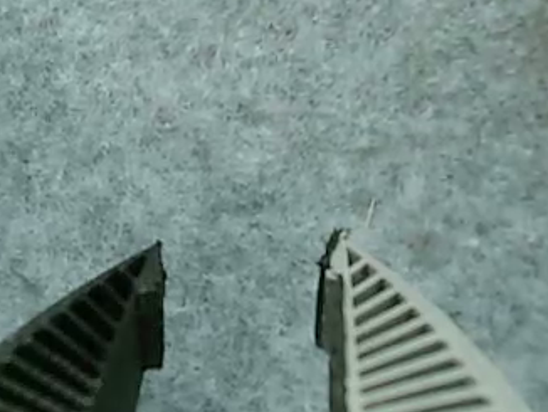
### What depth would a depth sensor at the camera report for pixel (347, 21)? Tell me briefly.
0.156 metres from the camera.

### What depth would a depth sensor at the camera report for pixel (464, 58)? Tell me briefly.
0.150 metres from the camera.

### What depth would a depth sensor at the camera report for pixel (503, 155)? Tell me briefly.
0.146 metres from the camera.

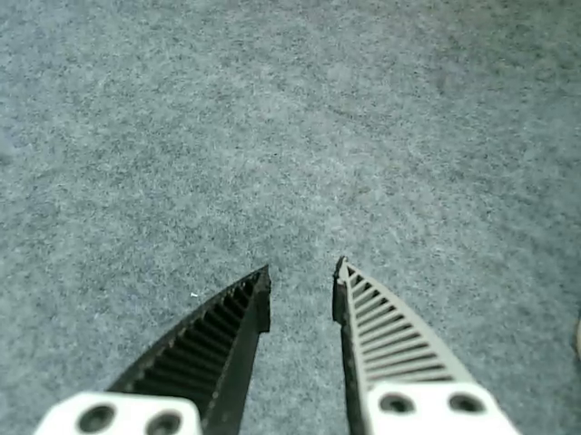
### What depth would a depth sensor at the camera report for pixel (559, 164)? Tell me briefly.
0.197 metres from the camera.

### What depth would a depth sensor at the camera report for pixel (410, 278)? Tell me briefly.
0.173 metres from the camera.

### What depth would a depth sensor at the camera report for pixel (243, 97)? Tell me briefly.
0.222 metres from the camera.

